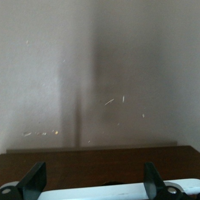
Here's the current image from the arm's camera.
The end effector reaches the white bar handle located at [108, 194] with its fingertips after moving 1 centimetre to the right, 1 centimetre down and 3 centimetres back.
